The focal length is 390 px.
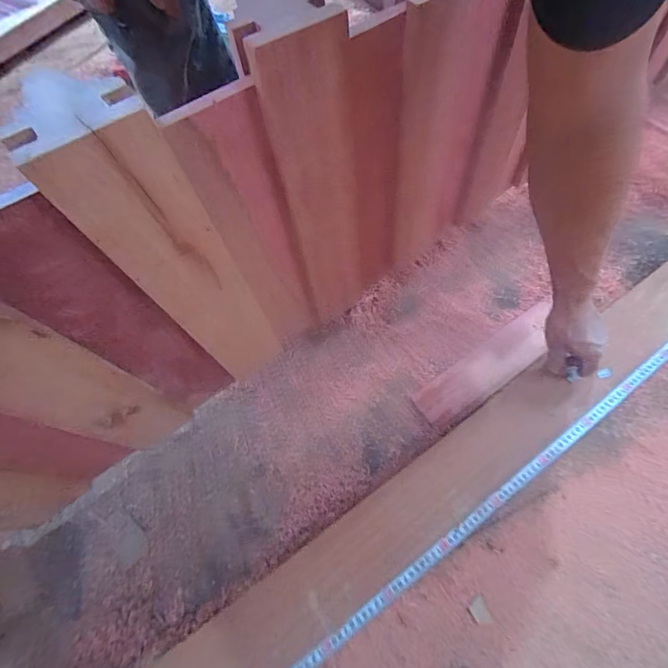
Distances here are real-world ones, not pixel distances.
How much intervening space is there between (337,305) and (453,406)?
252 mm

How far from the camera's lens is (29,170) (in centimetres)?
22.0

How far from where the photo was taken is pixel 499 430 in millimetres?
572

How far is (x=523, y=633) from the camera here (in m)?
0.50

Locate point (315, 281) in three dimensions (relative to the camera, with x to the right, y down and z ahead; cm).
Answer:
(-2.0, -6.5, 48.0)

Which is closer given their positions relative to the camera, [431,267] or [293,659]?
[293,659]

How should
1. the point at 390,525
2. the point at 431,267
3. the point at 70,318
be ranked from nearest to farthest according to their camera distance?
1. the point at 70,318
2. the point at 390,525
3. the point at 431,267

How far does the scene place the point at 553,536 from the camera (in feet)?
1.76

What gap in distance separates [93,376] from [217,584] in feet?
1.19

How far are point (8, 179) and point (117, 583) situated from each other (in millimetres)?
866

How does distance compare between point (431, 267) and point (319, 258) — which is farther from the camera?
point (431, 267)

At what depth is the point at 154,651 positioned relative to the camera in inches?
21.01

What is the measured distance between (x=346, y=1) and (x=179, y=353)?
1344 mm

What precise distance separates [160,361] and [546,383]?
1.791 ft

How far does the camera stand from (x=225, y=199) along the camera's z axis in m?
0.33

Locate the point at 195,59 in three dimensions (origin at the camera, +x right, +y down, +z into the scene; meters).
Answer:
(-0.144, -0.292, 0.425)

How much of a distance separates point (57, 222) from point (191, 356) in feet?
0.75

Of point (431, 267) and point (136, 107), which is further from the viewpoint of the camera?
point (431, 267)

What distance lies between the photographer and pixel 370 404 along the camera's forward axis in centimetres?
63.7

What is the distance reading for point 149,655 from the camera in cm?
53.1

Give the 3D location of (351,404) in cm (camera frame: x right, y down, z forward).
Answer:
(3.3, 11.7, 64.1)

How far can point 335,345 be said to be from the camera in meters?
0.68

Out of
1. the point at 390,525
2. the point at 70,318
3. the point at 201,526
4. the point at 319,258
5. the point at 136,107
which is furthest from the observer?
the point at 201,526
